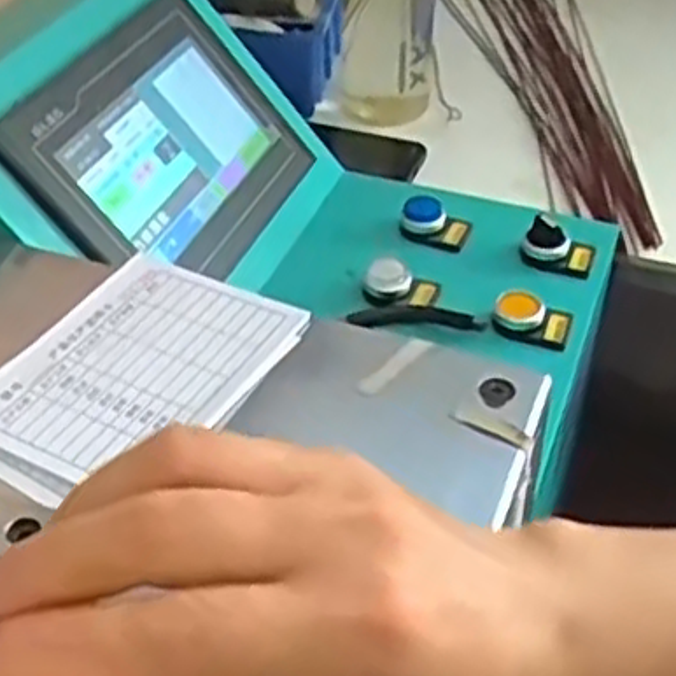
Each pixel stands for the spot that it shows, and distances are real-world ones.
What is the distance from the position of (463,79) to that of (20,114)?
469mm

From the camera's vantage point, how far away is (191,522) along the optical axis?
0.207m

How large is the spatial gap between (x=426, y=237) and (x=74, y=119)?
9.30 inches

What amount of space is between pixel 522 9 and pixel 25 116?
0.637 meters

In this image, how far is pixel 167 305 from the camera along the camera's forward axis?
18.76 inches

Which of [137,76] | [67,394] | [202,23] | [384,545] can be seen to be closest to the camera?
[384,545]

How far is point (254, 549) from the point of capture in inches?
8.24

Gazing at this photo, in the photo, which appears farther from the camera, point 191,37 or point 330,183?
point 330,183

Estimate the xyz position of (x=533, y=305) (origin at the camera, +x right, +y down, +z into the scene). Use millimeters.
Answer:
(113, -19, 600)

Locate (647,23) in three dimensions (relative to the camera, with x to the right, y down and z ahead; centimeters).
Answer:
(31.2, -31.7, 103.7)

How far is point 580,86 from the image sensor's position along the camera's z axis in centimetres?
89.7

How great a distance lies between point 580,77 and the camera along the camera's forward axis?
910 millimetres

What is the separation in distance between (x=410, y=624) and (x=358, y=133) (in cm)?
65.4

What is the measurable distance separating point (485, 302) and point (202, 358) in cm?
24.5

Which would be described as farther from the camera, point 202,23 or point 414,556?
point 202,23

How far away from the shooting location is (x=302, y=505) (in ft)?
0.728

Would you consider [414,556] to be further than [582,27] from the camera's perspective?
No

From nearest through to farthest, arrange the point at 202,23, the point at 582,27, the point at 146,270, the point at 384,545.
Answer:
1. the point at 384,545
2. the point at 146,270
3. the point at 202,23
4. the point at 582,27

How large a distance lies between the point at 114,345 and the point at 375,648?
0.903 ft

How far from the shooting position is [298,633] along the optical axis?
204 mm

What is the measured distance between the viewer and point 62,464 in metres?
0.403

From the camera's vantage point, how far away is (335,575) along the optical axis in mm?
212

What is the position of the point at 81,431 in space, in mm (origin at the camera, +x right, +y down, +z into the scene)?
(-104, 38, 417)
